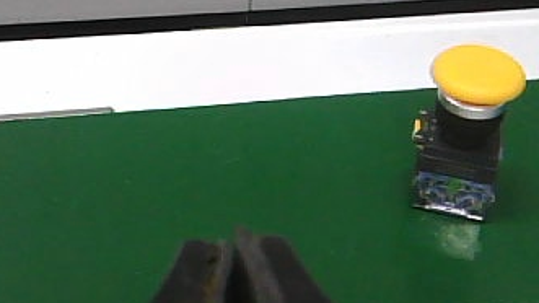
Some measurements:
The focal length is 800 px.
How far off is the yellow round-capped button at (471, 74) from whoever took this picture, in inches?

Looking through the camera, the yellow round-capped button at (471, 74) is about 13.5 in away.

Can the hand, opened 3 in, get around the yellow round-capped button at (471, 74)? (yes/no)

Yes.

